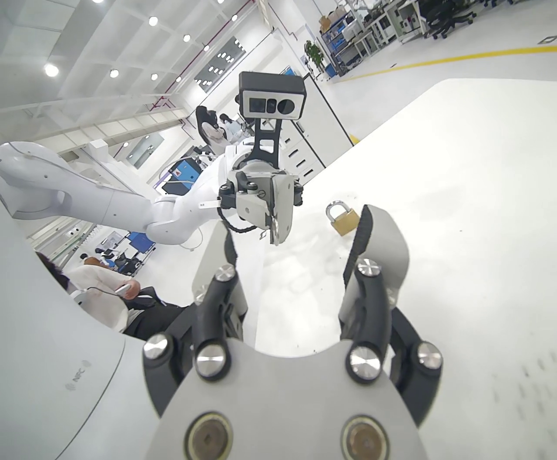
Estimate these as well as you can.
**the key at (274, 223) or the brass padlock at (342, 219) nearer to camera**
The key

**What's the distance from my viewpoint to point (183, 272)? Don't use digits.**
Two hundred ninety-five centimetres

**So which is further, point (265, 47) or point (424, 216)?**
Point (265, 47)

**Could you estimate how far point (476, 321) is from the camera? Don't use digits.**
Sixteen centimetres

**What distance is point (144, 89) from the camera at? Don't use digits.**
Five hundred thirty-five centimetres

**Is point (497, 286) out past 12 centimetres from the camera?**
Yep

**From the camera, how far is point (411, 272)? Don't use digits.**
Twenty-four centimetres

